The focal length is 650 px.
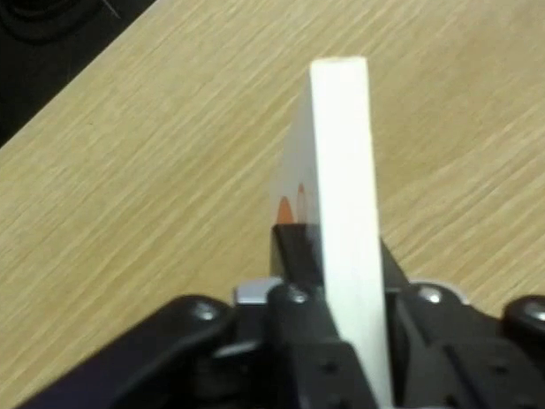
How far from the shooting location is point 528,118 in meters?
0.309

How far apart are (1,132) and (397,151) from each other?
99.4 cm

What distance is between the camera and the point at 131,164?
12.93 inches

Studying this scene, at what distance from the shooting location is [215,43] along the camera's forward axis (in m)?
0.328

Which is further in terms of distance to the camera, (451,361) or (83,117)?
(83,117)

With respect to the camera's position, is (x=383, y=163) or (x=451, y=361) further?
(x=383, y=163)

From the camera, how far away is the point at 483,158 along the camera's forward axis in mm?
310

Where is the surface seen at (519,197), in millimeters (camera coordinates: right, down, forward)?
(112, -3, 307)

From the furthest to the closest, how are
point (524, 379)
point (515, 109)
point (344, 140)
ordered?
point (515, 109), point (344, 140), point (524, 379)

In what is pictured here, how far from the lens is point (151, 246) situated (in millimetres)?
324

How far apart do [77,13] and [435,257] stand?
418 mm

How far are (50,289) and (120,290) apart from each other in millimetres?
38

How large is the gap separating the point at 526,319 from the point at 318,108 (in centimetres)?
5.8

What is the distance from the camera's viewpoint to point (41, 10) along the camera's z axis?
21.19 inches

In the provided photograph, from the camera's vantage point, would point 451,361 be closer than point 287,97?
Yes

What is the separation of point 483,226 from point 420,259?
0.105 feet

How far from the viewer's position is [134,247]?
0.324 meters

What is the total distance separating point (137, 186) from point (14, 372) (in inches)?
4.54

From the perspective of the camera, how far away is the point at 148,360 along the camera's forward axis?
0.104 metres

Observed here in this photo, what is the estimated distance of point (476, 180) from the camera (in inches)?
12.19

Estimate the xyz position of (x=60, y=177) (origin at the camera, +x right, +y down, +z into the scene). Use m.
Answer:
(-0.112, -0.014, 0.332)

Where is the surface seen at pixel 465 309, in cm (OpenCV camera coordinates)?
(3.7, 2.0, 12.9)

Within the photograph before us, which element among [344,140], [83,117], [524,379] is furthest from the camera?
[83,117]
